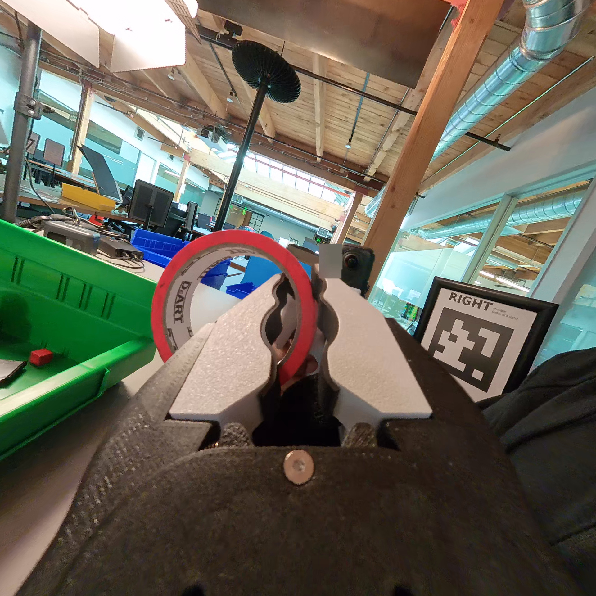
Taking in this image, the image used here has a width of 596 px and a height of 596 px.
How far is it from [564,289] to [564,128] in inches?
62.18

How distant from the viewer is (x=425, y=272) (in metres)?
4.20

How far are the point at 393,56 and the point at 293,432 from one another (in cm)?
256.9

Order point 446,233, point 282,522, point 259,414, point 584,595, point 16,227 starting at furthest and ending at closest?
point 446,233 → point 16,227 → point 584,595 → point 259,414 → point 282,522

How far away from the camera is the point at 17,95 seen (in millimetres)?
496

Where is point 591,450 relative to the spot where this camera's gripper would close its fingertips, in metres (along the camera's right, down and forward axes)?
(0.242, 0.143, 0.055)

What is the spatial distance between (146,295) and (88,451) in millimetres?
127

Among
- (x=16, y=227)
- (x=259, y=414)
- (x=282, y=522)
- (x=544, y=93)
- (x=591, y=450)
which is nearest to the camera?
(x=282, y=522)

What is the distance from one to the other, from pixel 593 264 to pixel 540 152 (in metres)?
1.38

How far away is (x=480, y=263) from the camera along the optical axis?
2835 millimetres

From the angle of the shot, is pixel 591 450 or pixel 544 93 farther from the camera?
pixel 544 93

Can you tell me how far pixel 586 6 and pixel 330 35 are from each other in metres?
1.43

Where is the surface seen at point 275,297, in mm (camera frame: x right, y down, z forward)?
(-10, 0, 112)

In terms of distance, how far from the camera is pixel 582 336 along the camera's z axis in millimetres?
1680

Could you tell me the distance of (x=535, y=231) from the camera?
323.6cm

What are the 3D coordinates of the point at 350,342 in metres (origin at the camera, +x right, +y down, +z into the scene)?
(0.018, 0.015, 0.084)

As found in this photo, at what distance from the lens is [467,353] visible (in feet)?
1.93

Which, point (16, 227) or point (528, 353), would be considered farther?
point (528, 353)

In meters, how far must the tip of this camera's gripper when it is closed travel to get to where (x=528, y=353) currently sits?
0.59

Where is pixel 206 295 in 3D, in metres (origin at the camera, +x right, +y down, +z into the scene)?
(-0.218, -0.005, 0.597)

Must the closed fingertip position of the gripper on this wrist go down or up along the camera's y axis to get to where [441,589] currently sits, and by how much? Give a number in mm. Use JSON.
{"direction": "down", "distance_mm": 59}

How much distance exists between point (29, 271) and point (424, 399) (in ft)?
1.12

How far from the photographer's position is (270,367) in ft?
0.25

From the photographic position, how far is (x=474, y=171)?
343.2cm

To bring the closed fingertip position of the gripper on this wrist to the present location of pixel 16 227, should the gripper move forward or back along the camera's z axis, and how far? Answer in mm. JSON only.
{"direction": "forward", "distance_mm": 86}

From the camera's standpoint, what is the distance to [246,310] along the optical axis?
100 mm

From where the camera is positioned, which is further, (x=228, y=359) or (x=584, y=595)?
(x=584, y=595)
